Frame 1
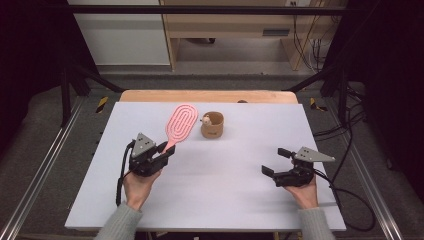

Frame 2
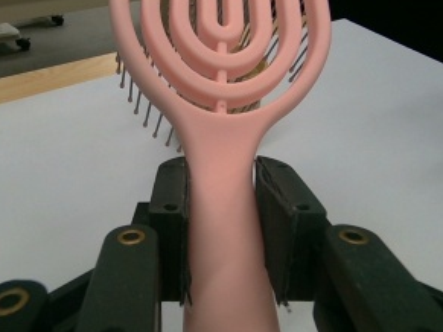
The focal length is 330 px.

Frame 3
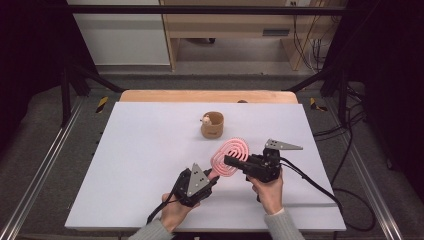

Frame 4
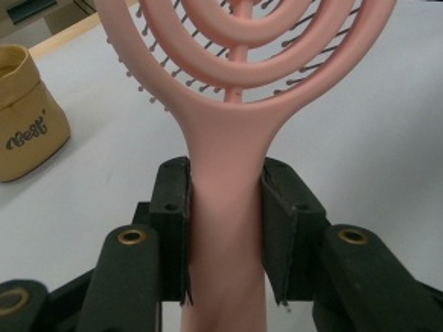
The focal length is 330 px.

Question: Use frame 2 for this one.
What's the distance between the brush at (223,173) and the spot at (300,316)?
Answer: 16.8 cm.

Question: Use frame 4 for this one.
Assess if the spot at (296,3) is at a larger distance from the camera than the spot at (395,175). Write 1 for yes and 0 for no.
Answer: 0

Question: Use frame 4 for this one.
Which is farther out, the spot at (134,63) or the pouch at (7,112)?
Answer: The pouch at (7,112).

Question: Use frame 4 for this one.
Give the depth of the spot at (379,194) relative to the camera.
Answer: 20.9 cm.

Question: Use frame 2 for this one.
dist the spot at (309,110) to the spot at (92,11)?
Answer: 213.8 cm.

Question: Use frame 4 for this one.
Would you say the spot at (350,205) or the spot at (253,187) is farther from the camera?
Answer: The spot at (350,205).

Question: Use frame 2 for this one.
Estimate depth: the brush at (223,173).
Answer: 8.5 cm.

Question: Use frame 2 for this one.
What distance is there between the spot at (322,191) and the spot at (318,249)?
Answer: 23.8 cm.

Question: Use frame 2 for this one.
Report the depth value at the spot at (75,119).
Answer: 33.3 cm.

